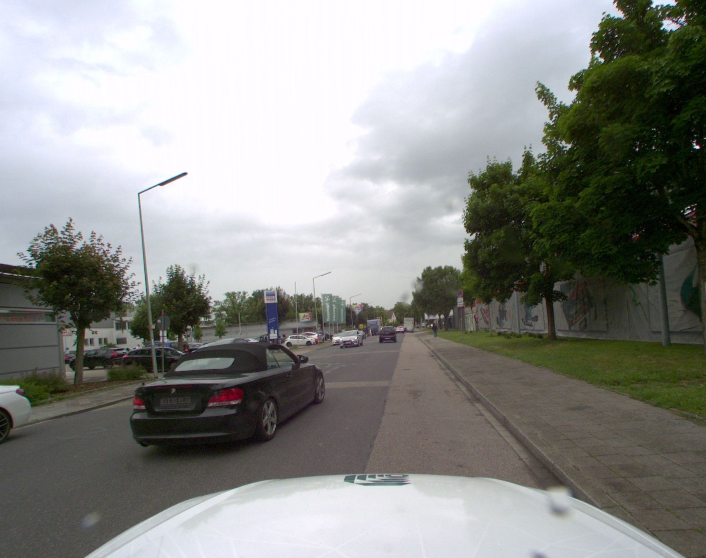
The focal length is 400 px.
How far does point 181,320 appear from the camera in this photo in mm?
27373

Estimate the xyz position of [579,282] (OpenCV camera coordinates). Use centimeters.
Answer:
(1156, 23, 1971)

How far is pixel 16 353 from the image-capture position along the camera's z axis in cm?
1728

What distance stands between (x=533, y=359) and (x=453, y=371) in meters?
2.43

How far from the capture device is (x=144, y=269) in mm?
18287

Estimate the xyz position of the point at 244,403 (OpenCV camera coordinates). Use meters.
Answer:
(-1.26, 1.45, 4.62)

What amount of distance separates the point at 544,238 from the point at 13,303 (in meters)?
20.8

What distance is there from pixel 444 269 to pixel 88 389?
173 feet

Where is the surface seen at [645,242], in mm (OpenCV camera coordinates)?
(7147, -855, 9515)

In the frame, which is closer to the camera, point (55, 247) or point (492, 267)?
point (55, 247)

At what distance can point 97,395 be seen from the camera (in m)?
13.7

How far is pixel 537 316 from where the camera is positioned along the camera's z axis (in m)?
26.2

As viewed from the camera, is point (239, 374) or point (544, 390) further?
point (544, 390)

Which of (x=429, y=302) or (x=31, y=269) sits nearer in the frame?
(x=31, y=269)

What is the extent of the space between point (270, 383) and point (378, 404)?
255cm

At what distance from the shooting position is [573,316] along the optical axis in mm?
20452

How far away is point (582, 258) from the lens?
1000cm

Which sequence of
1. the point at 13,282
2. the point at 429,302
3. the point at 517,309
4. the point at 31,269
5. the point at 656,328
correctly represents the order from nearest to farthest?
1. the point at 656,328
2. the point at 31,269
3. the point at 13,282
4. the point at 517,309
5. the point at 429,302

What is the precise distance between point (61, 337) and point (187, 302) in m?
7.04

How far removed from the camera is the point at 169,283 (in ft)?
88.0

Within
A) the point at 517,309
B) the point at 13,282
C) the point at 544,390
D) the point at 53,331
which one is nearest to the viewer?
the point at 544,390

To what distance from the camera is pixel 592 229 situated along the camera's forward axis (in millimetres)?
11960

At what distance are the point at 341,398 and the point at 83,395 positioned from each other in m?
11.0
